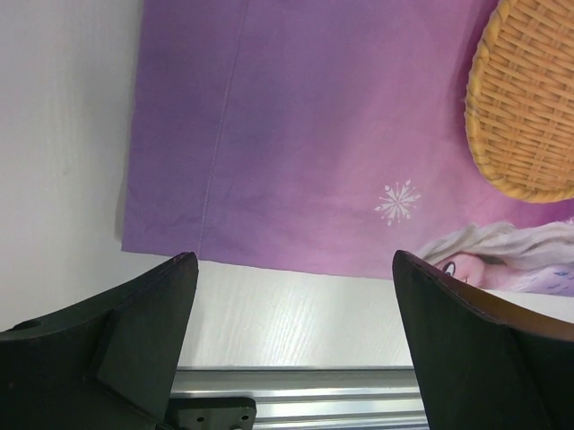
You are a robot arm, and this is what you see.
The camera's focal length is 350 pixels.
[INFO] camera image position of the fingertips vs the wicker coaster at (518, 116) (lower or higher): lower
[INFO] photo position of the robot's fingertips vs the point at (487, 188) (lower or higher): lower
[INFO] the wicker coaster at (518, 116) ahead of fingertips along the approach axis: 12.3 cm
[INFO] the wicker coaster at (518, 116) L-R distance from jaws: 15.2 cm right
